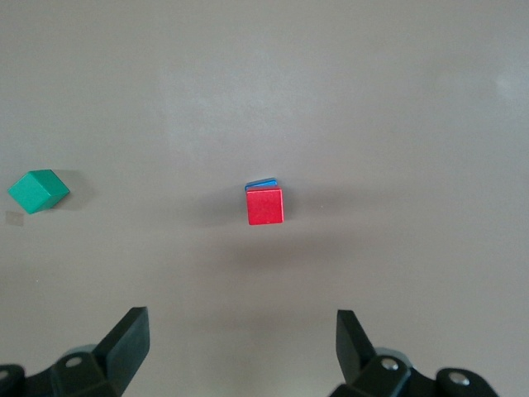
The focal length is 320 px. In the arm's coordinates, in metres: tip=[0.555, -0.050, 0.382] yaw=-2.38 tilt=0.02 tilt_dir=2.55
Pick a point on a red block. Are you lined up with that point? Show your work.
Red block: at (263, 200)
Spot straight below the gripper: (255, 214)
Gap right in the picture ≈ 0.011 m
Gap up in the picture ≈ 0.020 m
Picture right, in the arm's axes = (cos(yaw), sin(yaw)) = (cos(-2.38), sin(-2.38)) = (-0.724, -0.690)
Picture up, in the arm's axes = (-sin(yaw), cos(yaw)) = (0.690, -0.724)
Move = gap right × picture right + gap up × picture up = 0.011 × (-0.724, -0.690) + 0.020 × (0.690, -0.724) = (0.006, -0.022) m
New position = tip + move = (0.555, -0.050) + (0.006, -0.022) = (0.561, -0.072) m
Length of the move = √(0.006² + (-0.022)²) = 0.023 m
Lined up (within 0.02 m)? 0.023 ≥ 0.02, so no
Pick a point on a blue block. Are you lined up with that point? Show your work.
Blue block: at (270, 181)
Spot straight below the gripper: (255, 214)
Gap right in the picture ≈ 0.023 m
Gap up in the picture ≈ 0.043 m
Picture right, in the arm's axes = (cos(yaw), sin(yaw)) = (cos(-2.38), sin(-2.38)) = (-0.724, -0.690)
Picture up, in the arm's axes = (-sin(yaw), cos(yaw)) = (0.690, -0.724)
Move = gap right × picture right + gap up × picture up = 0.023 × (-0.724, -0.690) + 0.043 × (0.690, -0.724) = (0.013, -0.047) m
New position = tip + move = (0.555, -0.050) + (0.013, -0.047) = (0.568, -0.097) m
Length of the move = √(0.013² + (-0.047)²) = 0.049 m
Lined up (within 0.02 m)? 0.049 ≥ 0.02, so no
